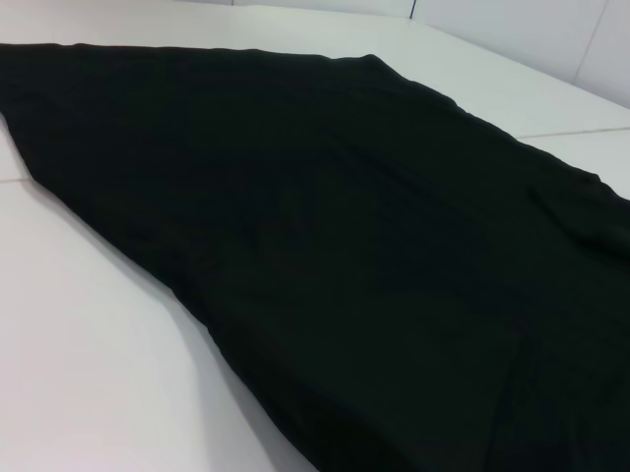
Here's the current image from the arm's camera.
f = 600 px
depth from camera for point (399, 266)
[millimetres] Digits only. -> 400
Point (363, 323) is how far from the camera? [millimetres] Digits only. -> 337
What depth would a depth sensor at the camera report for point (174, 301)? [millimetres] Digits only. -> 327
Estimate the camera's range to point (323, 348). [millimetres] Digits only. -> 310
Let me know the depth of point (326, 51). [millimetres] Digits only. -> 881
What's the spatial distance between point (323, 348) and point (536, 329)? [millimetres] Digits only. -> 145
